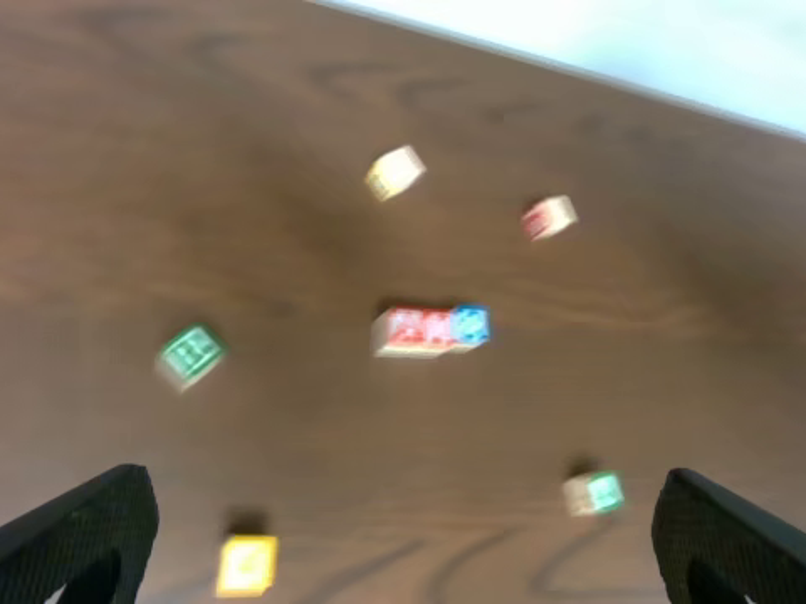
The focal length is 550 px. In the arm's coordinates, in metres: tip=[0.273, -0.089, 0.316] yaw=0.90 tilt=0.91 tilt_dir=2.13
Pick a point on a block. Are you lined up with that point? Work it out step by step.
Block: pixel (249, 551)
Where the gripper would land, going straight down: (210, 515)
Error right in the picture ≈ 0.024 m
Error up in the picture ≈ -0.022 m
Picture right, in the arm's axes = (cos(yaw), sin(yaw)) = (cos(0.90), sin(0.90)) = (0.622, 0.783)
Picture up, in the arm's axes = (-sin(yaw), cos(yaw)) = (-0.783, 0.622)
Move = error right · picture right + error up · picture up = 0.024 · (0.622, 0.783) + (-0.022) · (-0.783, 0.622) = (0.032, 0.005) m
Target = tip + move = (0.273, -0.089) + (0.032, 0.005) = (0.305, -0.084) m
Distance to move = √(0.032² + 0.005²) = 0.032 m
Lined up (within 0.02 m)? 0.032 ≥ 0.02, so no
